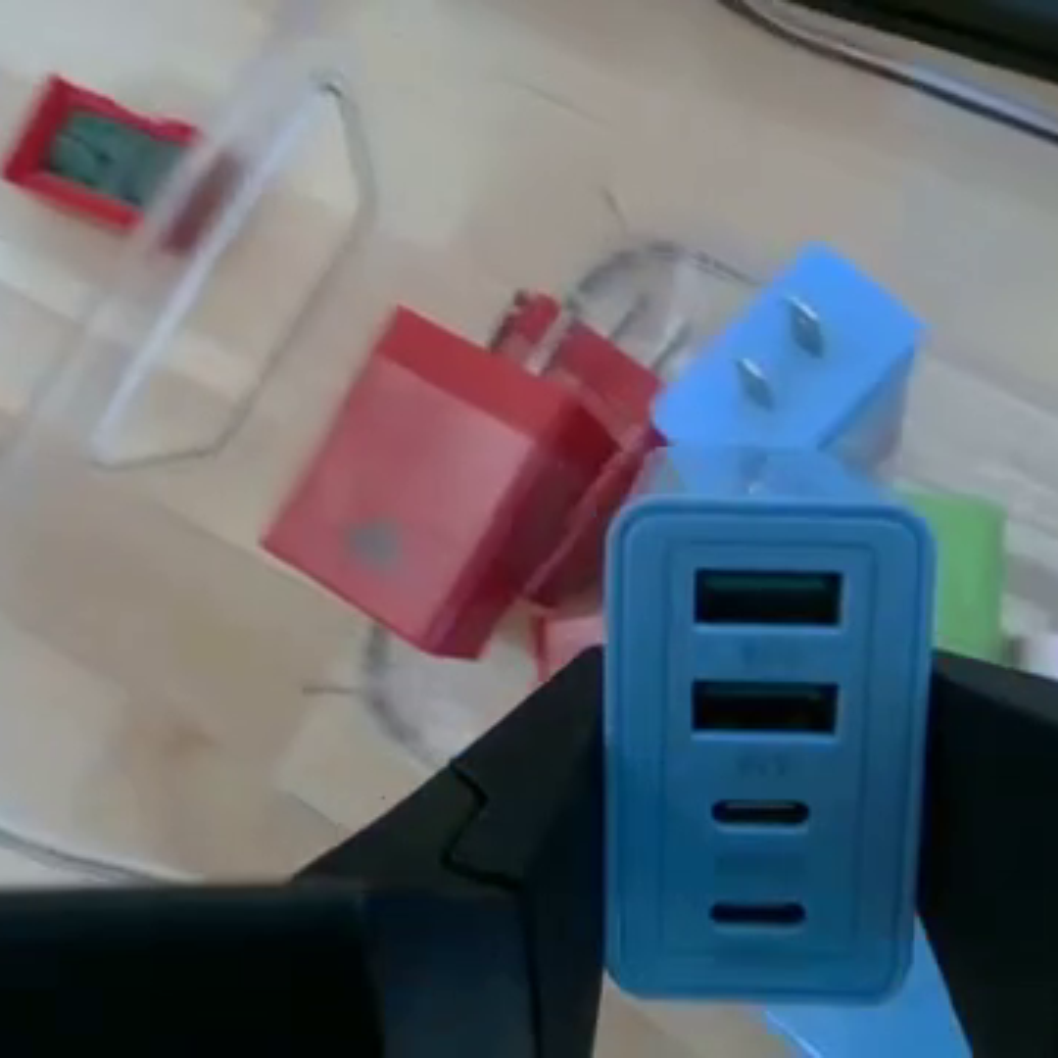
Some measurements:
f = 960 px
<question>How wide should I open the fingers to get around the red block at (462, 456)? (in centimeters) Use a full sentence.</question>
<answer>To fit around the red block at (462, 456), the fingers should spread 5.0 centimetres.</answer>
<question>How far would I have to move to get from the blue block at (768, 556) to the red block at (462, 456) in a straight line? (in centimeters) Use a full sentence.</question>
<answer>The blue block at (768, 556) and the red block at (462, 456) are 11.4 centimetres apart.</answer>
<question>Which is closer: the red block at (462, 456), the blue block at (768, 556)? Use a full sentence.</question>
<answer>Between the red block at (462, 456) and the blue block at (768, 556), the one that comes first in depth is the blue block.</answer>
